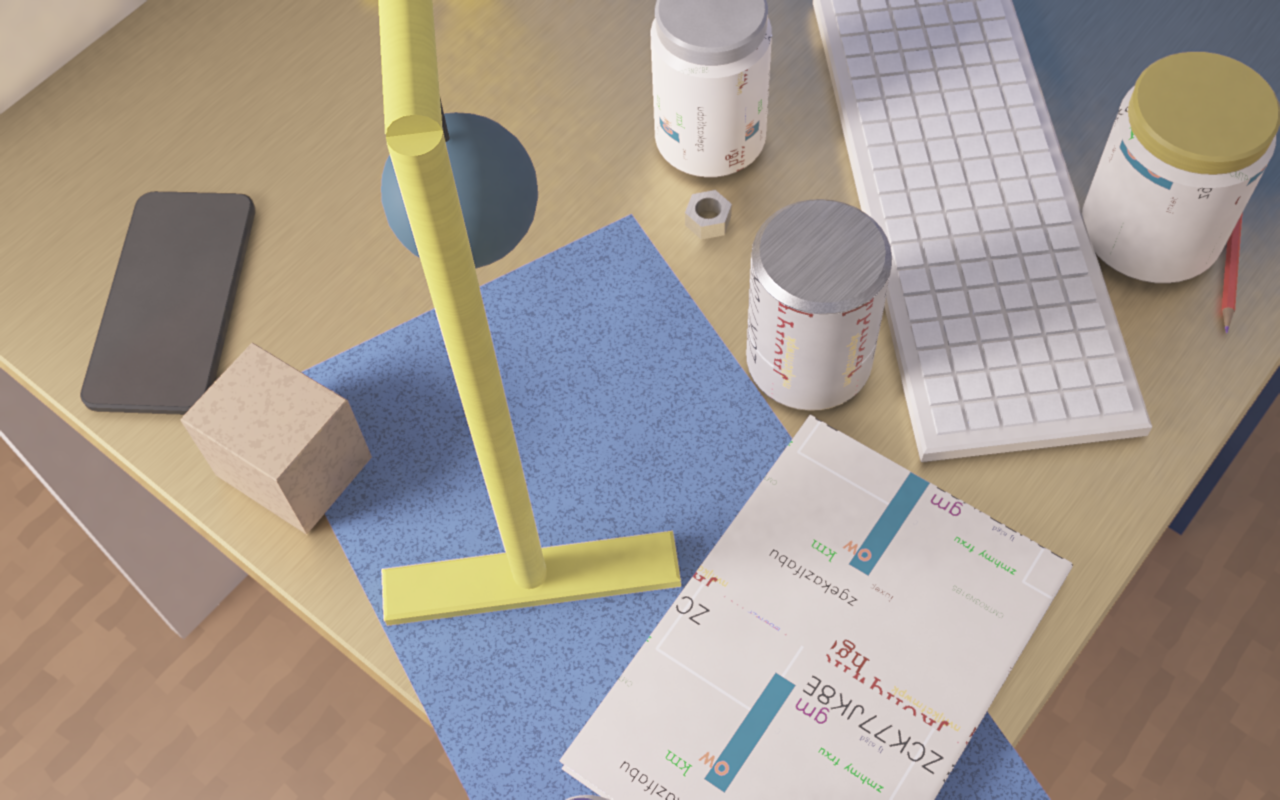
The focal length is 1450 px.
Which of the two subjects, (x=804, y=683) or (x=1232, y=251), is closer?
(x=804, y=683)

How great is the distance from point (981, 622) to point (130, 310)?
53.4 centimetres

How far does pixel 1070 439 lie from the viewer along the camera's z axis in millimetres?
815

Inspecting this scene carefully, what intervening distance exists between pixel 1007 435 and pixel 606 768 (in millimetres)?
290

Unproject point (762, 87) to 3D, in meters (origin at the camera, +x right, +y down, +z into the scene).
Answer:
(0.074, -0.189, 0.874)

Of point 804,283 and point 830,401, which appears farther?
point 830,401

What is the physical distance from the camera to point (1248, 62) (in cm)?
95.9

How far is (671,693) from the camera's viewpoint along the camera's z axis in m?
0.743

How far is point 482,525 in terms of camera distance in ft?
2.659

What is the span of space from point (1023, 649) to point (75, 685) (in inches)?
44.17

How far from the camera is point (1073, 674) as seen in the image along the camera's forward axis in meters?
1.496

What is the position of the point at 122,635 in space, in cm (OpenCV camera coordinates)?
(-55.6, 25.3, 155.7)

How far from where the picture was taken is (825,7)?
3.211ft

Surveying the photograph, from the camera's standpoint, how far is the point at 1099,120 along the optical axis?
0.939 m

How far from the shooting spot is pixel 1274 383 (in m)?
1.296

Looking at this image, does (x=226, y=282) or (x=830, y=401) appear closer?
(x=830, y=401)

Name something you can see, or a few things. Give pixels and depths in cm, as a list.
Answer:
- jar (1180, 165): 78.5 cm
- nut (708, 204): 90.9 cm

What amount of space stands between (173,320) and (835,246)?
0.404m
